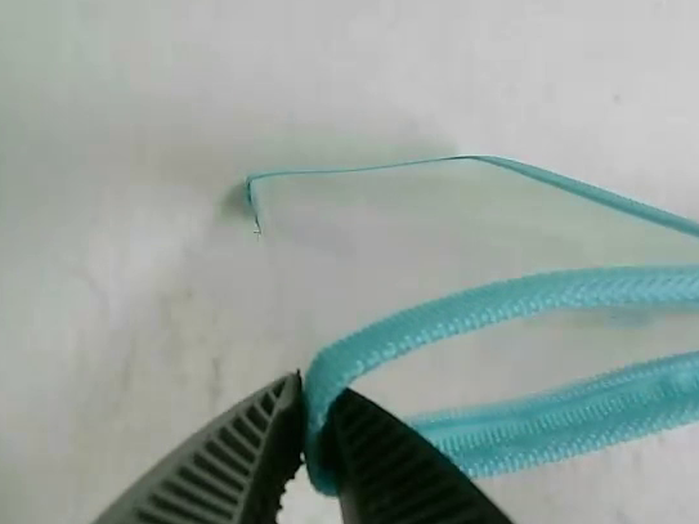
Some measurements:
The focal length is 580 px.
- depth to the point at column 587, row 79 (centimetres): 35.2
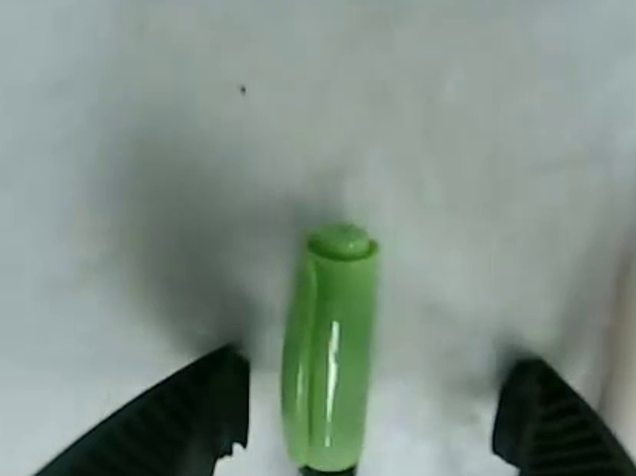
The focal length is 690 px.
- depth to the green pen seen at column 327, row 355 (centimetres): 12.3
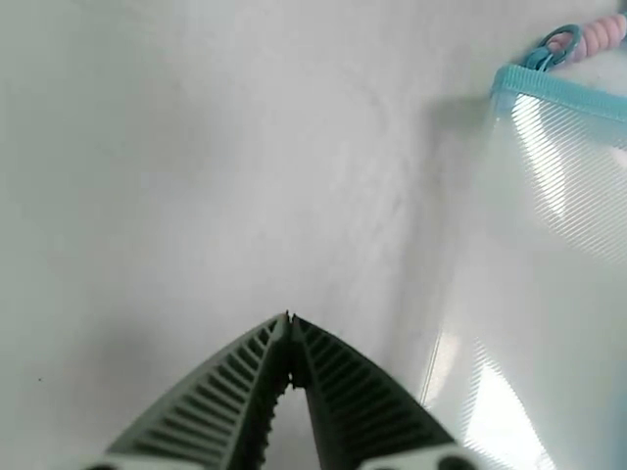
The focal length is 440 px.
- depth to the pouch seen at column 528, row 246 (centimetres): 21.2
